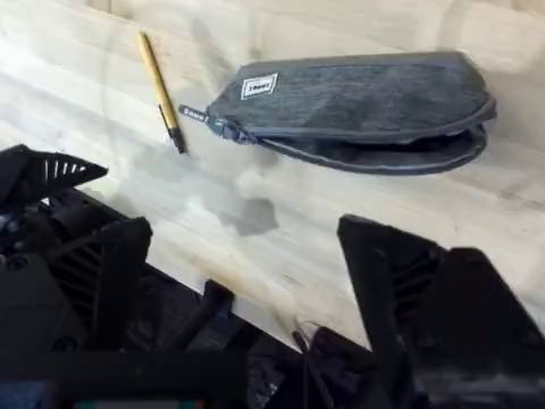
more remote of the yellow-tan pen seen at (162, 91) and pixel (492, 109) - The yellow-tan pen seen at (162, 91)
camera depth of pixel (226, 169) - 49.2 centimeters
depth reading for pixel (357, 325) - 50.3 centimeters
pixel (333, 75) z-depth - 33.8 centimeters
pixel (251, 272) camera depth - 54.8 centimeters
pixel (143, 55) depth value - 46.4 centimeters
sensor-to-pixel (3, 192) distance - 29.0 centimeters
